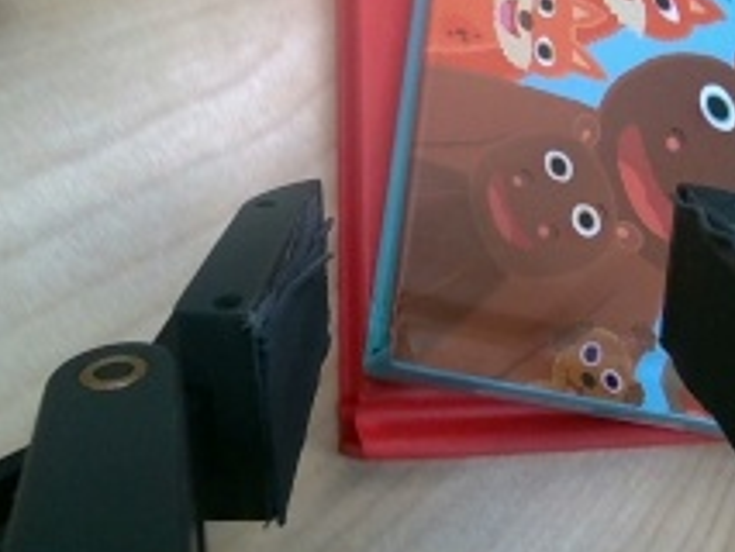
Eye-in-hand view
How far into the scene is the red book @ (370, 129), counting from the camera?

4.8 in

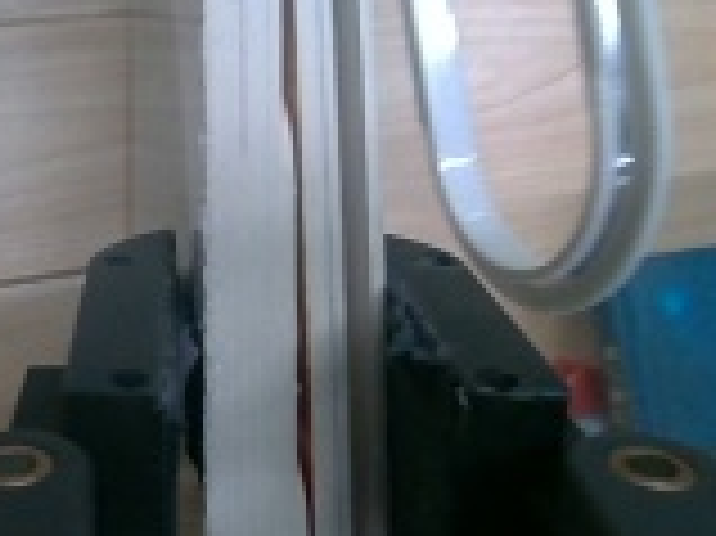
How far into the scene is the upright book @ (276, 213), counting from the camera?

3.5 in

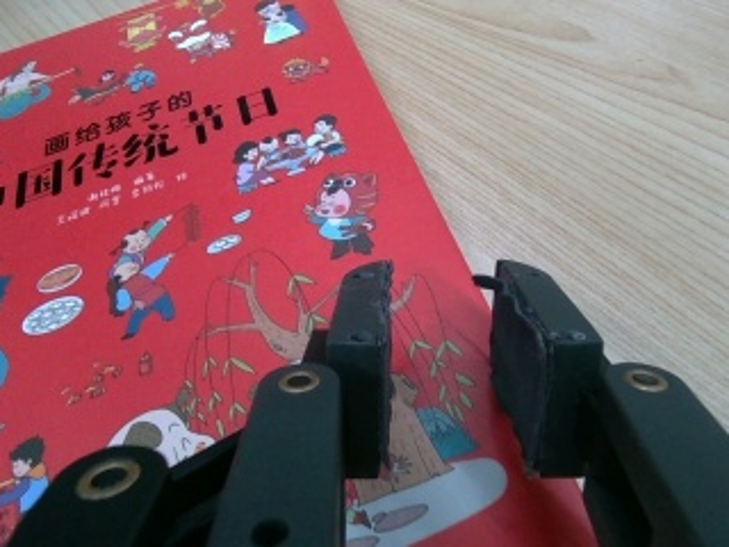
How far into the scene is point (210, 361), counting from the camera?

4.9 in

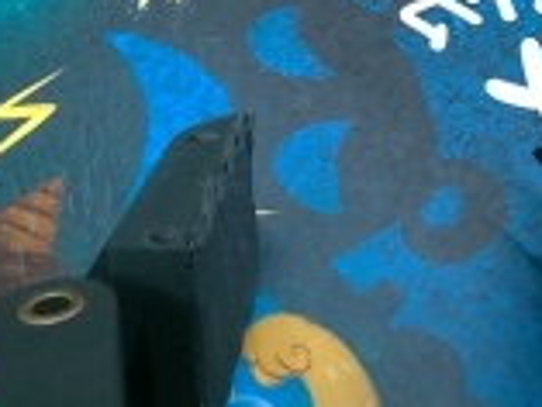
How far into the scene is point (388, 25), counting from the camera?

5.0 in

